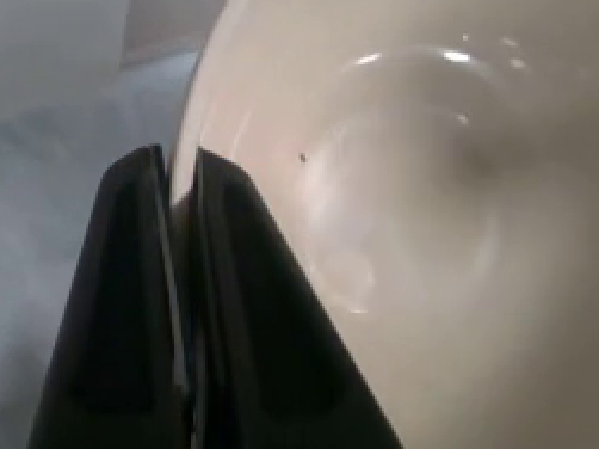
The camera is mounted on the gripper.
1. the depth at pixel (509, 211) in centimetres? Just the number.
19.5
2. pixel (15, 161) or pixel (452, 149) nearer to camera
pixel (452, 149)
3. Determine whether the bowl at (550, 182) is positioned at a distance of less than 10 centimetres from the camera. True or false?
False
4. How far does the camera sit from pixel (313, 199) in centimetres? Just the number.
18.2
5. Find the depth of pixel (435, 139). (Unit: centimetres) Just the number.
19.1
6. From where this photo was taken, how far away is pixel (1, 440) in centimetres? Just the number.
63.4
